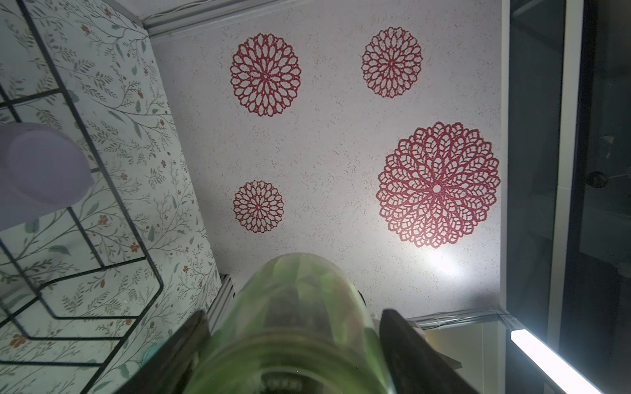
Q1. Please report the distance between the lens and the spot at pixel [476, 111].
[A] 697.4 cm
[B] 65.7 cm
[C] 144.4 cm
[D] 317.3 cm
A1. B

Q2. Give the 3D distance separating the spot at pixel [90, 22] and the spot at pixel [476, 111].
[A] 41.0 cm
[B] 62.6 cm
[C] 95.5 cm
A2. C

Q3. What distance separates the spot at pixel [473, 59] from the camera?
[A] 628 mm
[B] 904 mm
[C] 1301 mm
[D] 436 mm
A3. A

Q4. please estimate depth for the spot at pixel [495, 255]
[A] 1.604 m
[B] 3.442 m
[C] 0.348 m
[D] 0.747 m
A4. D

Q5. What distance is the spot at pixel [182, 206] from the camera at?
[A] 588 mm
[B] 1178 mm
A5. A

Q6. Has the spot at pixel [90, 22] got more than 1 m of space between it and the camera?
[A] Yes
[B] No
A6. B

